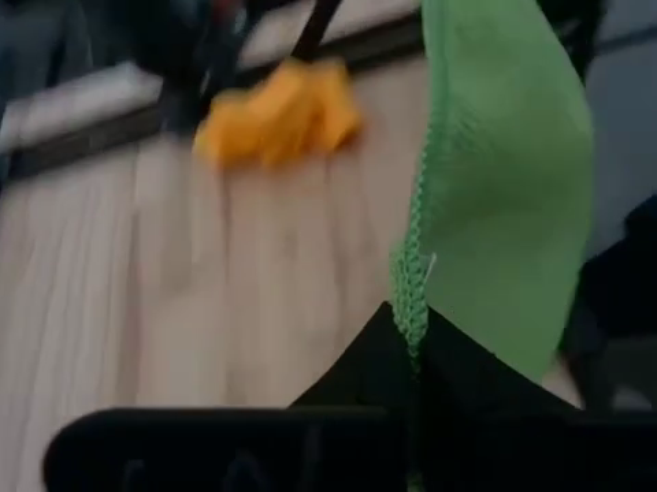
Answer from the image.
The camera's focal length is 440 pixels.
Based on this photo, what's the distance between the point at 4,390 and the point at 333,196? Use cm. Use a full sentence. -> The direct distance between the point at 4,390 and the point at 333,196 works out to 46.8 centimetres.
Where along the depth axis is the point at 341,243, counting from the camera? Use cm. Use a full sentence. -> The scene depth at the point at 341,243 is 53.4 centimetres.
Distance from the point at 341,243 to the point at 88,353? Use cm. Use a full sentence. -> A string stretched from the point at 88,353 to the point at 341,243 would measure 33.7 centimetres.
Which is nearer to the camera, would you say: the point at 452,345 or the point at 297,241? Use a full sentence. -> In the comparison between the point at 452,345 and the point at 297,241, the closer to the camera is the point at 452,345.
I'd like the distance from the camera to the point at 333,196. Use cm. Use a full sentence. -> The camera sees the point at 333,196 at a depth of 57.0 centimetres.
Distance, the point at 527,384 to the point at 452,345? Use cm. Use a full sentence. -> The straight-line distance between the point at 527,384 and the point at 452,345 is 1.7 centimetres.
